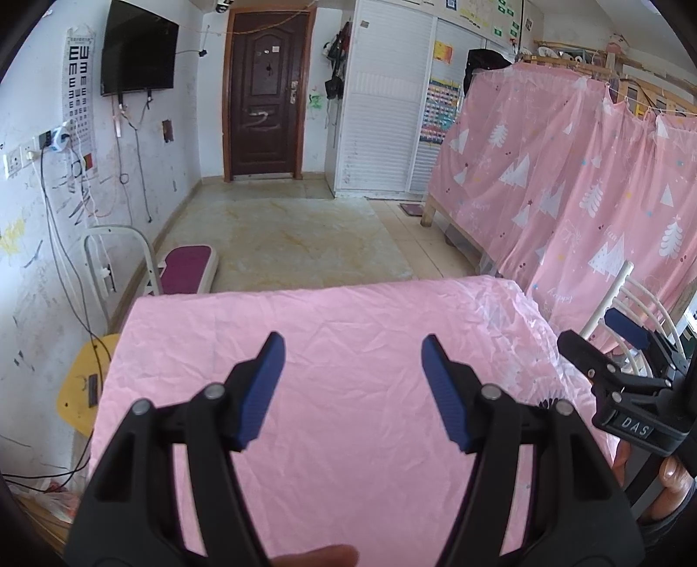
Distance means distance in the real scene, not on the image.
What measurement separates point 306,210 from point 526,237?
5.599 ft

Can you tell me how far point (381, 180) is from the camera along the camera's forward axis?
252.5cm

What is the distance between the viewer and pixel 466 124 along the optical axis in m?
1.62

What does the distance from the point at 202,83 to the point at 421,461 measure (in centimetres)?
312.5

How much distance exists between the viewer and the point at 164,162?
1.55 metres

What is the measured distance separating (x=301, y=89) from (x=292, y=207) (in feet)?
4.39

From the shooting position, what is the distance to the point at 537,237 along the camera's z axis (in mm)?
1156

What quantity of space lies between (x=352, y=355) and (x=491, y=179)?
1.64 meters

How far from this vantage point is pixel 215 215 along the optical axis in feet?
6.62

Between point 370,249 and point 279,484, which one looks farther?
point 370,249

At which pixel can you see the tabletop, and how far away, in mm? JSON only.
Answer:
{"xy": [349, 314], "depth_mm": 310}

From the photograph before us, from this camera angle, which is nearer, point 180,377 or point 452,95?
point 180,377

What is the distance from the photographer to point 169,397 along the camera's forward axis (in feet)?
0.62

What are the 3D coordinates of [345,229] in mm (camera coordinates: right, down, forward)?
(-47, -350, 2035)

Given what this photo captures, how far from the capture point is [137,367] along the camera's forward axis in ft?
0.66

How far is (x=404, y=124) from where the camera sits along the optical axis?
7.189ft

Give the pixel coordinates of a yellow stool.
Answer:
(83, 393)

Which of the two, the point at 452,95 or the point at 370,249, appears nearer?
the point at 370,249

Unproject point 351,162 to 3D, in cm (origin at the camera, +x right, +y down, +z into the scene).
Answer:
(-0.5, -104.8, 235.3)
